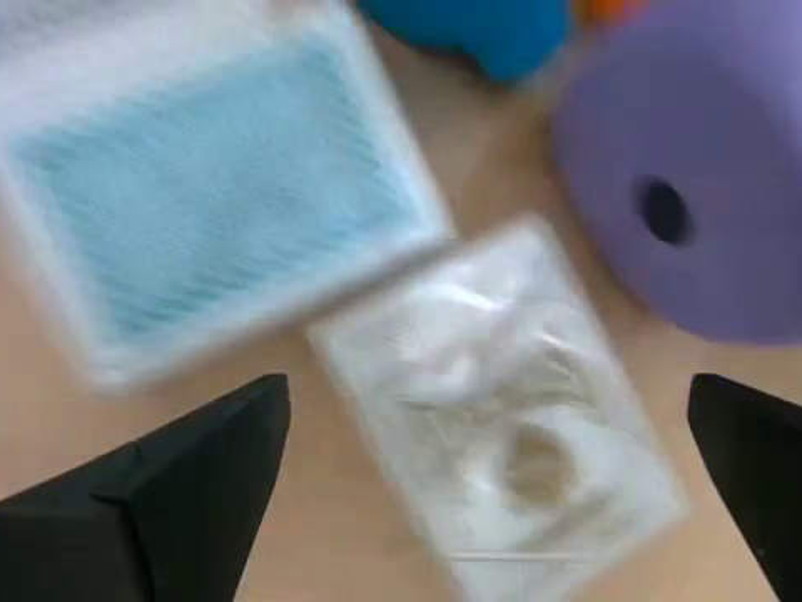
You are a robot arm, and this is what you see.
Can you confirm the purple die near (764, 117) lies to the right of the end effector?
yes

